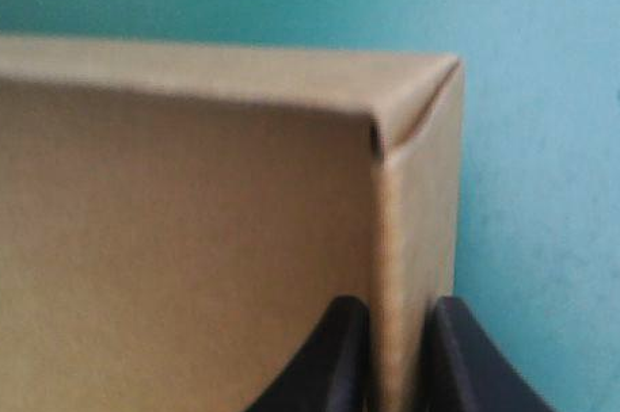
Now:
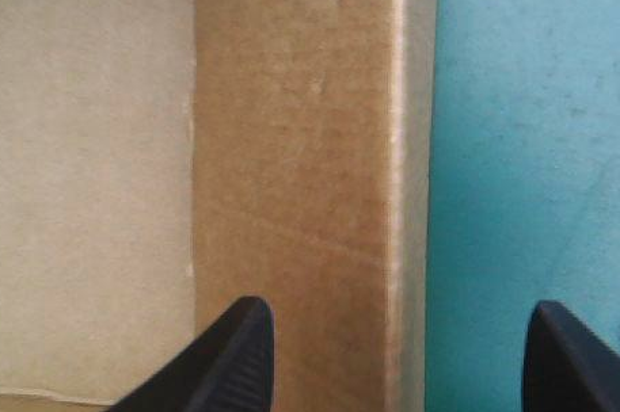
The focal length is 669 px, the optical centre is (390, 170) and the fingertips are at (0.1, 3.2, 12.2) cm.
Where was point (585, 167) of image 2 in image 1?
out of view
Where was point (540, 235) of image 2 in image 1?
[576, 388]
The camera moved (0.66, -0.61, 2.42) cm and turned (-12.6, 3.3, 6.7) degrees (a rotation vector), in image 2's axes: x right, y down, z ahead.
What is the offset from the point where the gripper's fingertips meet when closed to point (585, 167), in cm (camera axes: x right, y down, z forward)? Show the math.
Same point in image 1: out of view, so can't triangulate
Depth ≈ 22.6 cm
Right of the camera = (x − centre x) × depth ÷ focal length = (585 − 390) × 22.6 ÷ 669 = 6.6 cm
Down from the camera = (y − centre y) × depth ÷ focal length = (167 − 170) × 22.6 ÷ 669 = -0.1 cm
Offset = (right, down, depth) − fingertips = (6.6, -0.1, 22.6) − (0.1, 3.2, 12.2) = (6.5, -3.3, 10.4) cm
Between the fingers? no
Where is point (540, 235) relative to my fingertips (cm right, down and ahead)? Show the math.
Same point in image 1: (576, 388)
Lens distortion: small
Corrected for the turn = (576, 388) rotated by (12.6, -3.3, -6.7) degrees = (543, 213)
Shift in y = 213 − 235 = -22 px
Pixels from centre = 213 − 170 = 43 px
Depth = (focal length × move down − pixels from centre × move ahead) ÷ shift = (669 × (-0.61) − 43 × 2.42) ÷ (-22) = (-408.09 − 104.06) ÷ (-22) = -512.15 ÷ (-22) = 23.3 cm
Right of the camera = (x − centre x) × depth ÷ focal length = (540 − 390) × 23.3 ÷ 669 = 5.2 cm
Down from the camera = (y − centre y) × depth ÷ focal length = (235 − 170) × 23.3 ÷ 669 = 2.3 cm
Offset = (right, down, depth) − fingertips = (5.2, 2.3, 23.3) − (0.1, 3.2, 12.2) = (5.1, -0.9, 11.1) cm
Between the fingers? no
